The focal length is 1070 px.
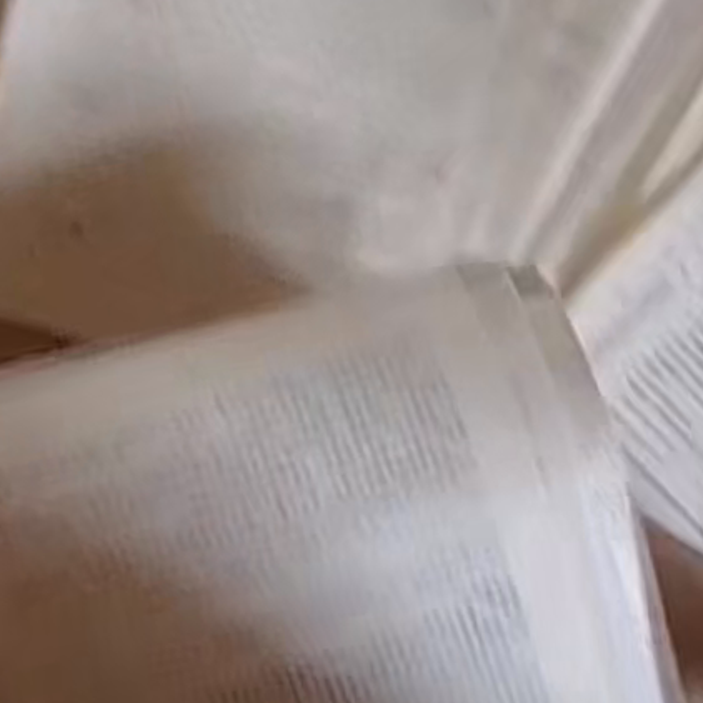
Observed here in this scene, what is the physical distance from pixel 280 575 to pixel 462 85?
223 mm

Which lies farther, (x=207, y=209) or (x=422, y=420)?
(x=207, y=209)

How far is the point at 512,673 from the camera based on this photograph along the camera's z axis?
35.7 centimetres

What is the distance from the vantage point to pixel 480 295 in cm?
37.4

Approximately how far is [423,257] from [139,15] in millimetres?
153

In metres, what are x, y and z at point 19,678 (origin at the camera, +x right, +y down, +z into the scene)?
(-0.109, 0.108, 0.342)

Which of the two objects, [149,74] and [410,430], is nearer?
[410,430]

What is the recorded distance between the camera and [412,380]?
0.36 metres

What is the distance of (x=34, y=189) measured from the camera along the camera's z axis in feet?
1.46

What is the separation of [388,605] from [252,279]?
0.551 ft

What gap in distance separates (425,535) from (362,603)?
0.03m

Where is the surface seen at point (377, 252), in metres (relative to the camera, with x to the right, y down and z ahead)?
(0.011, -0.041, 0.460)

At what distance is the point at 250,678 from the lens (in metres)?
0.35

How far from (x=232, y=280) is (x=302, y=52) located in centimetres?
9.8

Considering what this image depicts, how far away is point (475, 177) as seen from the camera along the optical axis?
0.46 meters

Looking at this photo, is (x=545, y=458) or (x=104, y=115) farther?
(x=104, y=115)

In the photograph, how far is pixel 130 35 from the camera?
446 mm

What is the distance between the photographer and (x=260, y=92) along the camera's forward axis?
0.45 m

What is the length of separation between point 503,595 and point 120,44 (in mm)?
268

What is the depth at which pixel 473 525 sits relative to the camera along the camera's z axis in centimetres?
35.5

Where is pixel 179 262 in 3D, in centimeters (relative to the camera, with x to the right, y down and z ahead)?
(-7.4, -3.7, 45.9)
